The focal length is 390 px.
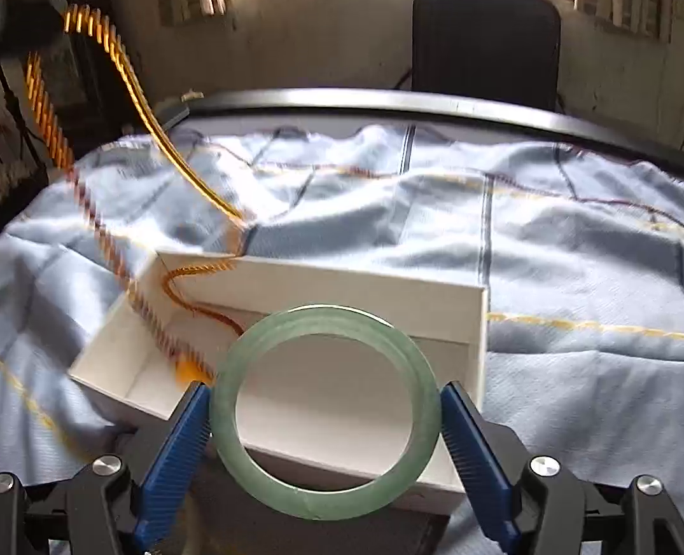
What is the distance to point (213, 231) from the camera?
0.29m

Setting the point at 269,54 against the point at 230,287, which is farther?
the point at 269,54

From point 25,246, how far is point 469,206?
0.40 m

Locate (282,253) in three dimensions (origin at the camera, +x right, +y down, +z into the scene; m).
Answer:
(-0.041, -0.016, 0.268)

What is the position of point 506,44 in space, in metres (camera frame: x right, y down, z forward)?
(0.459, -0.646, 0.874)

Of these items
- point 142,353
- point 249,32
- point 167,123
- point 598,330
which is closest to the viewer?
point 598,330

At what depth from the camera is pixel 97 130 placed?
1296 millimetres

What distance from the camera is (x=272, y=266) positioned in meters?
0.20

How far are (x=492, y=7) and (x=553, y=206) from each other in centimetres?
90.3

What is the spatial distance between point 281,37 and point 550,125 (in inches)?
41.67

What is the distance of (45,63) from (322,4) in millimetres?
1235

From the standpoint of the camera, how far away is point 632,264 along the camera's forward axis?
9.14 inches

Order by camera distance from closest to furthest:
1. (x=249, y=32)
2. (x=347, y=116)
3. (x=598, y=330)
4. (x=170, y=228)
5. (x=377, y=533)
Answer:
(x=377, y=533), (x=598, y=330), (x=170, y=228), (x=347, y=116), (x=249, y=32)

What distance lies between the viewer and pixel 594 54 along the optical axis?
32.49 inches

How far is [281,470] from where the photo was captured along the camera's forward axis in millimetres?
134

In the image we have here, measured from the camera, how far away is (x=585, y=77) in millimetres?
891

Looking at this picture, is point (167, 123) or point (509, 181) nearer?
point (509, 181)

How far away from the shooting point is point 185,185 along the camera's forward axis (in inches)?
14.30

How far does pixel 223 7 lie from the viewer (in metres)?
1.02

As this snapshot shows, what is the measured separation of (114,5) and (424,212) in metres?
1.61

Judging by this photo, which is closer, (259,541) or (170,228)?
(259,541)

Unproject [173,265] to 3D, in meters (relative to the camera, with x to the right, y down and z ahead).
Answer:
(-0.100, -0.008, 0.218)

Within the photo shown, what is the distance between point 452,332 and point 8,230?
0.46 metres
